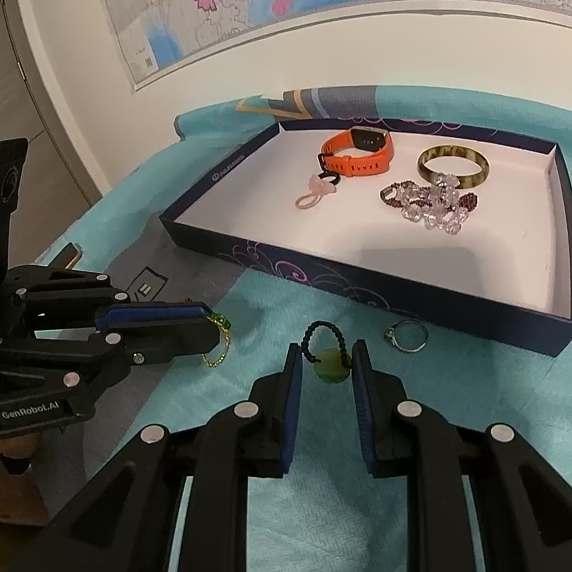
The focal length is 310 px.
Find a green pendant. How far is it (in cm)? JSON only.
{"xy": [329, 369], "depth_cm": 11.9}
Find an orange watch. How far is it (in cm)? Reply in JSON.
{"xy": [368, 139], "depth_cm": 26.9}
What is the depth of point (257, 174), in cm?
29.1
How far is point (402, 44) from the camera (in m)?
0.26
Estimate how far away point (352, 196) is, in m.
0.23
